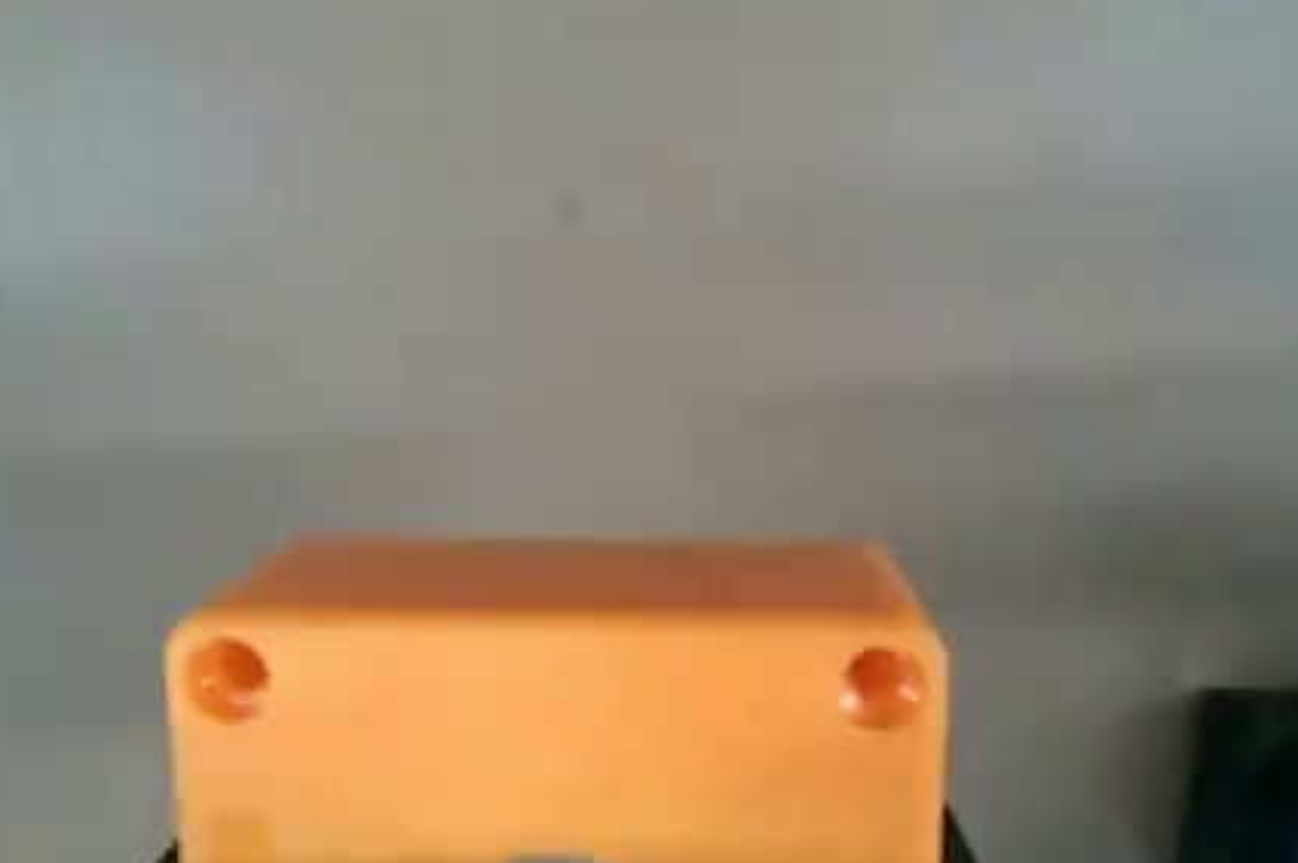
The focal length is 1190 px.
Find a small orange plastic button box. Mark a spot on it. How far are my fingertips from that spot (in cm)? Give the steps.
Where the fingertips would meet: pixel (585, 833), depth ≈ 15.6 cm
Small orange plastic button box: pixel (708, 720), depth ≈ 11.4 cm
Forward = object depth - fingertip depth = 11.4 - 15.6 = -4.2 cm
Right of the fingertips ≈ 1.4 cm
Down from the fingertips ≈ -2.5 cm
Total distance = √(forward² + right² + down²) = √((-4.2)² + 1.4² + (-2.5)²) = 5.1 cm
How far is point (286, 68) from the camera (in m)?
0.317
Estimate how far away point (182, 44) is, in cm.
31.5
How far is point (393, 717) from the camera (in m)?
0.115
